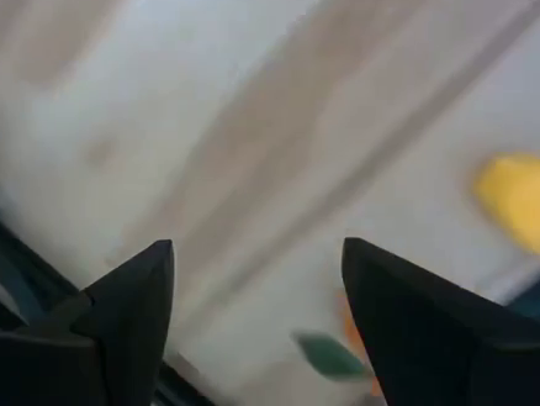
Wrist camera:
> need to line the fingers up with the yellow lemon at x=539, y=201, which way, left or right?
Right.
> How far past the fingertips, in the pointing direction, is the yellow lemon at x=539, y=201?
About 10.6 cm.
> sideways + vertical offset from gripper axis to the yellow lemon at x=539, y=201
16.5 cm right, 2.6 cm down.
